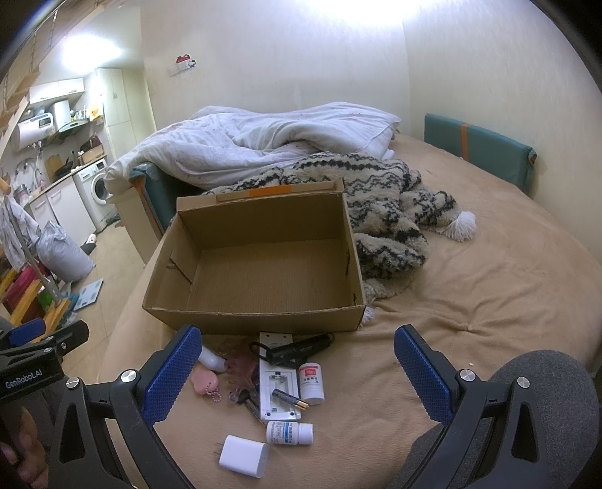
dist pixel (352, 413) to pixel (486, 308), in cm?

26.6 cm

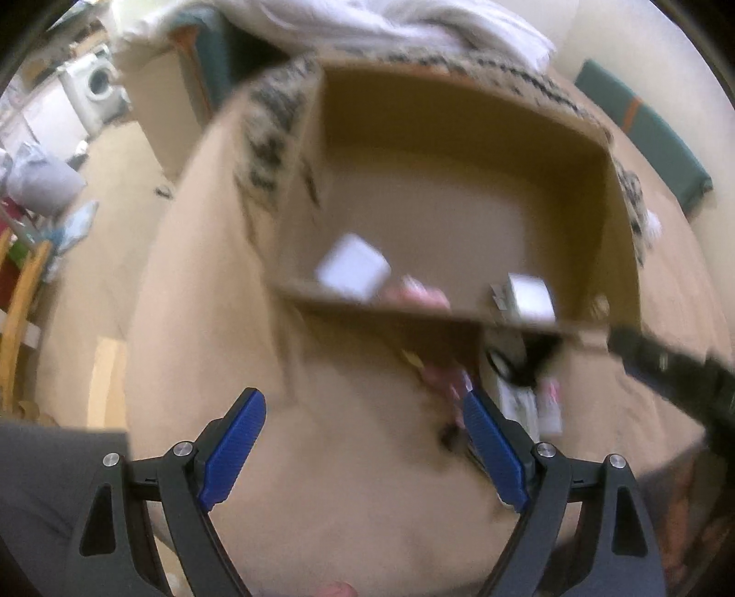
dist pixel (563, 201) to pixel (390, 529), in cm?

37.6 cm

